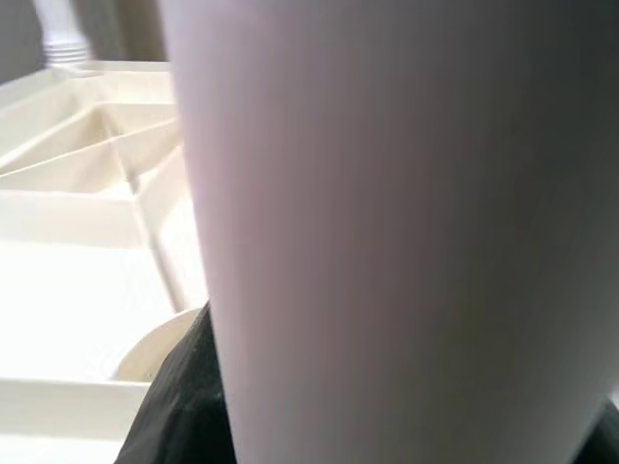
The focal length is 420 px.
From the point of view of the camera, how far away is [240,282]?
0.064 metres

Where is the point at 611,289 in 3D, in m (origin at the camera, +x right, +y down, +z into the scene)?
(0.044, 0.008, 0.060)

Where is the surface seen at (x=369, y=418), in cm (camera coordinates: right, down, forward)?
(0.9, 2.9, 6.6)

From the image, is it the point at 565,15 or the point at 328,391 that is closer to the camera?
the point at 565,15

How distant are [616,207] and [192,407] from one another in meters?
0.066

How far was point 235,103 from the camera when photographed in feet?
0.165

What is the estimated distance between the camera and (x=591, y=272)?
0.188 feet

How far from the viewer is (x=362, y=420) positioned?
6.6 centimetres

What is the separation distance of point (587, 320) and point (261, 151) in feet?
0.178

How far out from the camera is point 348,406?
6.5cm

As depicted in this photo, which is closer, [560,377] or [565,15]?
[565,15]

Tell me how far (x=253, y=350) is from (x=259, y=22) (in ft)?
0.154

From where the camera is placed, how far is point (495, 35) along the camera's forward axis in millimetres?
43

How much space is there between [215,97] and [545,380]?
6.4cm

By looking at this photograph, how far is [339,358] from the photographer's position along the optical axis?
6.1 cm

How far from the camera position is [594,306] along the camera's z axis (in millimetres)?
61

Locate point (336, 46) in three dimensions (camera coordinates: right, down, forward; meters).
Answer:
(0.003, -0.020, 0.045)

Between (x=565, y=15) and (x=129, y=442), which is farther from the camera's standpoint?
(x=129, y=442)

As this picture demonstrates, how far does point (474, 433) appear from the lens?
0.067 metres
